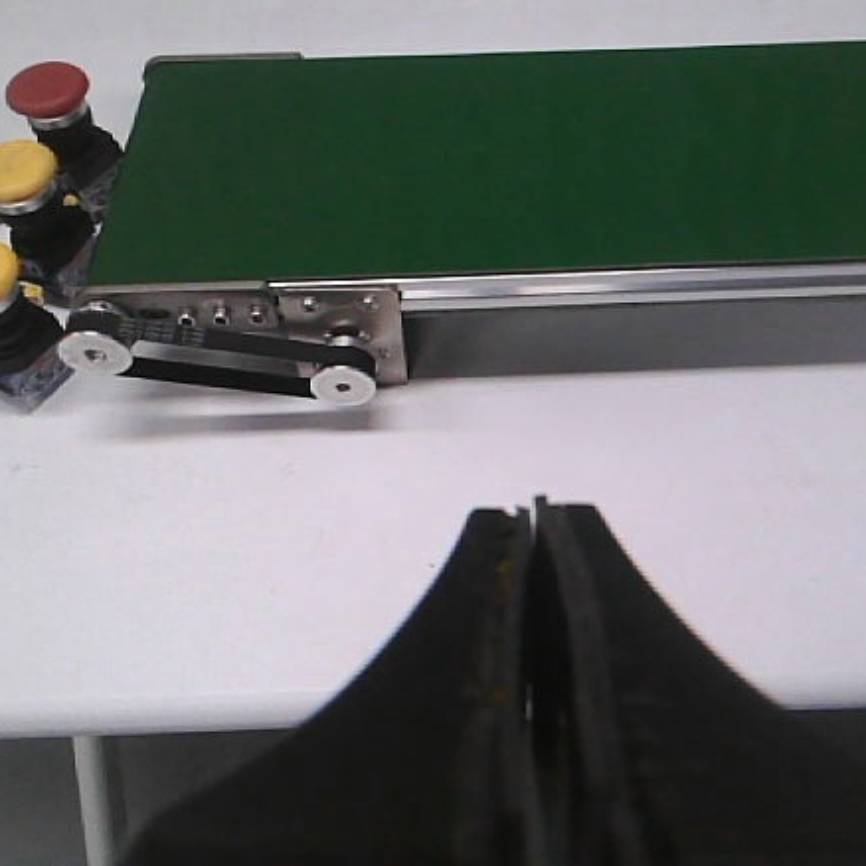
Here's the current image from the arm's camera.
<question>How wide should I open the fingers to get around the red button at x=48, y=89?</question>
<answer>Maybe 0.04 meters.</answer>
